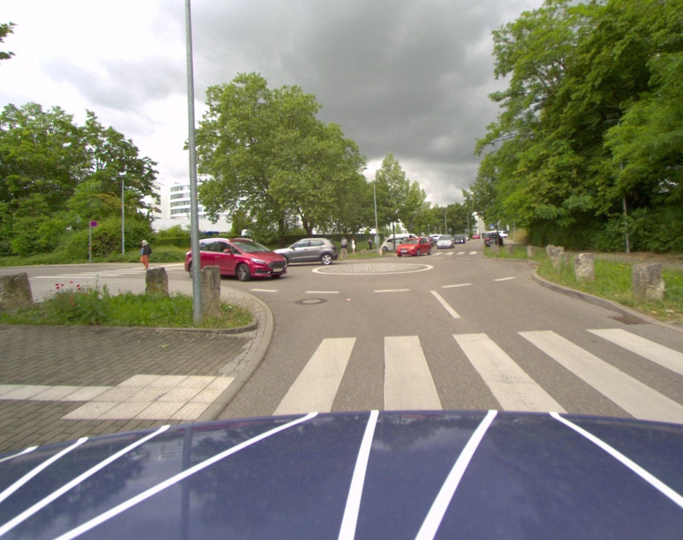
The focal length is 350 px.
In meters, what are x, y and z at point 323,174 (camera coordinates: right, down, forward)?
(-1.47, -8.77, 31.64)

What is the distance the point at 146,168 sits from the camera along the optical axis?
132ft

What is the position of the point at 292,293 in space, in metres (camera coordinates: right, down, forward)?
(-1.40, 0.69, 10.90)

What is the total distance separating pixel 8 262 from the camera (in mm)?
33963

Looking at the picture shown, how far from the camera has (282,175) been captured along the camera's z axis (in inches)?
1169

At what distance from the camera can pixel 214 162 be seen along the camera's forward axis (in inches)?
1530

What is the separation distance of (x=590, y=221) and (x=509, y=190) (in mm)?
6607

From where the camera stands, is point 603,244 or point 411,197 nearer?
point 603,244

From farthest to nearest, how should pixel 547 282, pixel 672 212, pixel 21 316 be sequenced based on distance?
1. pixel 672 212
2. pixel 547 282
3. pixel 21 316

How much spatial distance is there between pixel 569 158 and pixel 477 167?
15.5 metres

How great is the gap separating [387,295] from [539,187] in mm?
12370

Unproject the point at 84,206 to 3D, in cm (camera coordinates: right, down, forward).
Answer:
(-2063, -533, 3035)

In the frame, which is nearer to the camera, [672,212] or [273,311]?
[273,311]

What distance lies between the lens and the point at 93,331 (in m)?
6.18

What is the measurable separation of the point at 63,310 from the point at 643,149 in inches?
561

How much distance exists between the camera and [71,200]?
115ft

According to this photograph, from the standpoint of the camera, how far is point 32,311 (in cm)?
797

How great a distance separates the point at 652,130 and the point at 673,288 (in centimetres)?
628

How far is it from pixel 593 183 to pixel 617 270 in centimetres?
899

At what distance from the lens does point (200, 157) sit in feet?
127

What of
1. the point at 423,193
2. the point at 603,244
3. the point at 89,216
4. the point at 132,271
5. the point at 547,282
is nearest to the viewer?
the point at 547,282

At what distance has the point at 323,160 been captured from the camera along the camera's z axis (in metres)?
36.0

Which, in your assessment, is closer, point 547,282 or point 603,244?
point 547,282
